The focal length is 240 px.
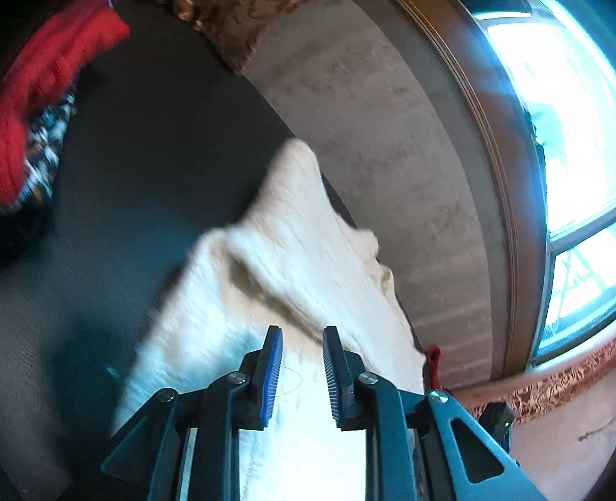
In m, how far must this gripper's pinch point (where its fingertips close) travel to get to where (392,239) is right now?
0.435

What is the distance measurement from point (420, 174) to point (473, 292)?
0.365 metres

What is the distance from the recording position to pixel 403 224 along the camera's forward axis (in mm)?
481

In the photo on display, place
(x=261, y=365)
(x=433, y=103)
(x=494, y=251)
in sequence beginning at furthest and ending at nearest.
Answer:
(x=494, y=251) → (x=433, y=103) → (x=261, y=365)

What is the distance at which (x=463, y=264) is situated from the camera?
1.612ft

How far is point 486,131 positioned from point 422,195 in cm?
21.3

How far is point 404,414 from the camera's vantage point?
0.202 feet

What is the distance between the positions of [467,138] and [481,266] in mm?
317

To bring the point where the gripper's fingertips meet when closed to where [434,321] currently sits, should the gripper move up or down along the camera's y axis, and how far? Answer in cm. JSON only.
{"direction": "down", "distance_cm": 14.2}

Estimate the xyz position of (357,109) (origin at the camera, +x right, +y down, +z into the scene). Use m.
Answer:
(0.100, -0.290, 0.373)

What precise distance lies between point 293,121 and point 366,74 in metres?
0.176

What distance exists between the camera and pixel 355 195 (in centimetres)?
47.1

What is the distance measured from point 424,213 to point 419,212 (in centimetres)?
1.1

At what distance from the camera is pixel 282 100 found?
1.274ft

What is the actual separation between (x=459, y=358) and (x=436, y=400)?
88.6 cm

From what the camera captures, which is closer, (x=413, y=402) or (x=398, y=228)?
(x=413, y=402)

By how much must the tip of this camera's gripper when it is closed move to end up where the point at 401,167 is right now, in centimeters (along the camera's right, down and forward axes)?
(19.2, -22.3, 28.5)

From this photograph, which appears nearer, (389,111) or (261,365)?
(261,365)

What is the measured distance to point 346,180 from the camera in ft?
1.502

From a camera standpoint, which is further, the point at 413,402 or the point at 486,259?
the point at 486,259

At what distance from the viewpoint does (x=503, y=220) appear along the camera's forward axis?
40.2 centimetres

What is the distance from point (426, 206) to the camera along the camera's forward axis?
0.443 meters

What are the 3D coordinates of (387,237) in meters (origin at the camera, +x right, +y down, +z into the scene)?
(0.185, -0.055, 0.509)

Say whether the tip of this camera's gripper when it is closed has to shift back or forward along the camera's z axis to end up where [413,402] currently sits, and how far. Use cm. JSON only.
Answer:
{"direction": "back", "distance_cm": 6.5}

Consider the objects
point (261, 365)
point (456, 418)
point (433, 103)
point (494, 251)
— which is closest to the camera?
point (456, 418)

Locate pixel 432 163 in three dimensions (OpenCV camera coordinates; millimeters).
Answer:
(255, -198, 395)

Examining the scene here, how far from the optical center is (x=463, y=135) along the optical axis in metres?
0.342
